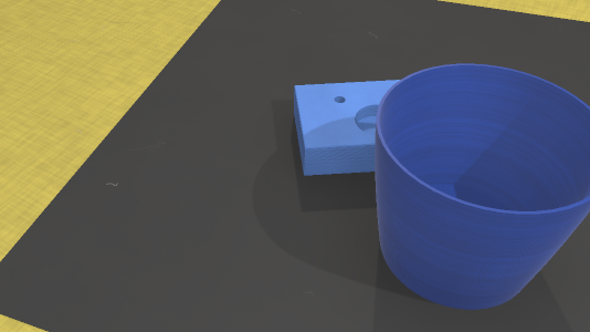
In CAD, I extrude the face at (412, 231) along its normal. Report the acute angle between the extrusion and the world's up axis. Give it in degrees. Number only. 83
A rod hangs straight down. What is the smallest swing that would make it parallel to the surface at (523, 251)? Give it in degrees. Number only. 7
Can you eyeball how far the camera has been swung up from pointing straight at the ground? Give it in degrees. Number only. 46
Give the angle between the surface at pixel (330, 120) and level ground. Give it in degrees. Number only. 0
